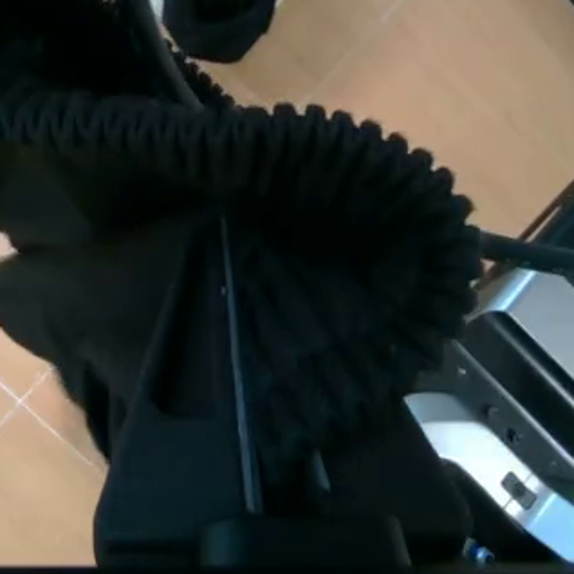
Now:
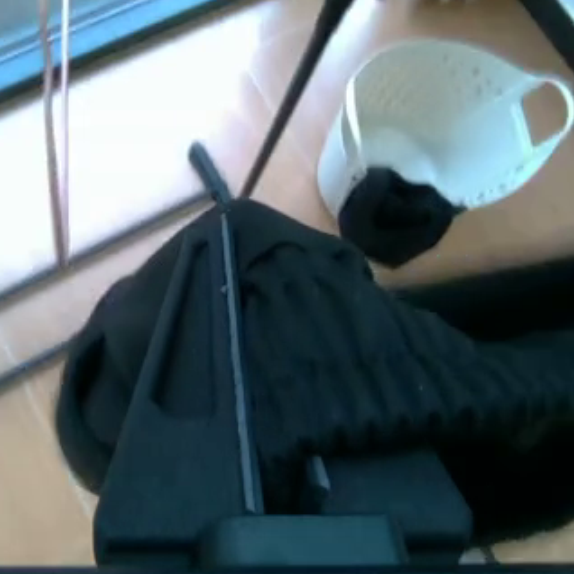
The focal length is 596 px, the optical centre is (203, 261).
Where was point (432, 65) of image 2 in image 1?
out of view
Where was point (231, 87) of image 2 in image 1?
out of view
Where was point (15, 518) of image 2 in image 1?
out of view
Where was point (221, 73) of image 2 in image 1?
out of view
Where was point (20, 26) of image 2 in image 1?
out of view
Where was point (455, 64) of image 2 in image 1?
out of view
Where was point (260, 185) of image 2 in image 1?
hidden
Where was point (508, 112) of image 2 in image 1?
out of view
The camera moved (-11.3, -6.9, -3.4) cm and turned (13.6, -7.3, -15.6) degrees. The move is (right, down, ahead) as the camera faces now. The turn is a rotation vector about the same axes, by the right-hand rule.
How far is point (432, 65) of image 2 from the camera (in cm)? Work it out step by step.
Match in image 1: out of view, so can't triangulate
Depth ~ 122.0 cm
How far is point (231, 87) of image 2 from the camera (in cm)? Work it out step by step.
Match in image 1: out of view, so can't triangulate
Depth ~ 137.1 cm
